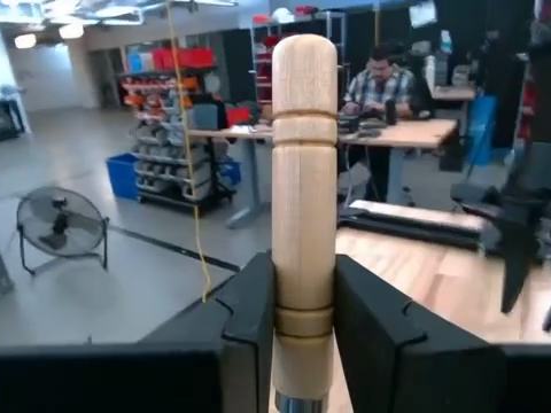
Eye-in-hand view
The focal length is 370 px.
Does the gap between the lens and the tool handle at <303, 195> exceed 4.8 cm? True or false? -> True
